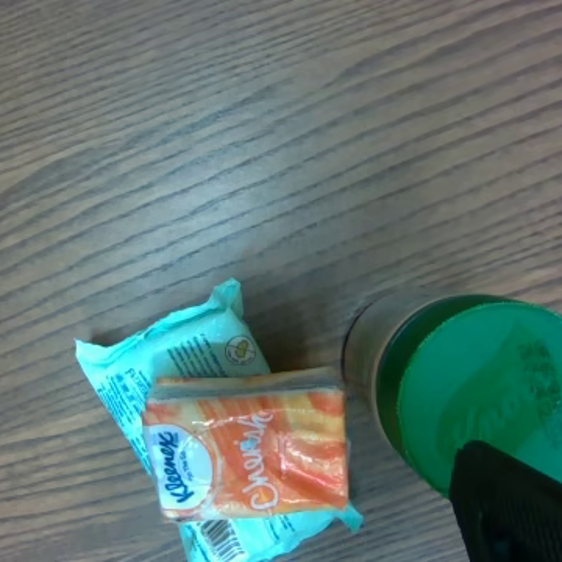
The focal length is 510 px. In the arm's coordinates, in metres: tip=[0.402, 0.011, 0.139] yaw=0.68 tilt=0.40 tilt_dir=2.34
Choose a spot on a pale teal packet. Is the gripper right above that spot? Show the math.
Pale teal packet: pixel (197, 344)
Going straight down, the gripper lands at: (223, 357)
Error right in the picture ≈ -0.011 m
Error up in the picture ≈ 0.005 m
Picture right, in the arm's axes = (cos(yaw), sin(yaw)) = (cos(0.68), sin(0.68)) = (0.778, 0.629)
Picture up, in the arm's axes = (-sin(yaw), cos(yaw)) = (-0.629, 0.778)
Move = error right · picture right + error up · picture up = -0.011 · (0.778, 0.629) + 0.005 · (-0.629, 0.778) = (-0.012, -0.003) m
Target = tip + move = (0.402, 0.011) + (-0.012, -0.003) = (0.390, 0.008) m
Length of the move = √((-0.012)² + (-0.003)²) = 0.012 m
Lined up (within 0.02 m)? 0.012 < 0.02, so yes
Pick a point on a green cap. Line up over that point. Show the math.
Green cap: pixel (506, 381)
Going straight down, the gripper lands at: (223, 357)
Error right in the picture ≈ 0.086 m
Error up in the picture ≈ 0.003 m
Picture right, in the arm's axes = (cos(yaw), sin(yaw)) = (cos(0.68), sin(0.68)) = (0.778, 0.629)
Picture up, in the arm's axes = (-sin(yaw), cos(yaw)) = (-0.629, 0.778)
Move = error right · picture right + error up · picture up = 0.086 · (0.778, 0.629) + 0.003 · (-0.629, 0.778) = (0.065, 0.056) m
Target = tip + move = (0.402, 0.011) + (0.065, 0.056) = (0.467, 0.067) m
Length of the move = √(0.065² + 0.056²) = 0.086 m
Already lined up (within 0.02 m)? 0.086 ≥ 0.02, so no
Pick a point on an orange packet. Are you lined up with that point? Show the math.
Orange packet: pixel (242, 434)
Going straight down, the gripper lands at: (223, 357)
Error right in the picture ≈ 0.008 m
Error up in the picture ≈ -0.024 m
Picture right, in the arm's axes = (cos(yaw), sin(yaw)) = (cos(0.68), sin(0.68)) = (0.778, 0.629)
Picture up, in the arm's axes = (-sin(yaw), cos(yaw)) = (-0.629, 0.778)
Move = error right · picture right + error up · picture up = 0.008 · (0.778, 0.629) + (-0.024) · (-0.629, 0.778) = (0.021, -0.014) m
Target = tip + move = (0.402, 0.011) + (0.021, -0.014) = (0.423, -0.003) m
Length of the move = √(0.021² + (-0.014)²) = 0.025 m
Lined up (within 0.02 m)? 0.025 ≥ 0.02, so no
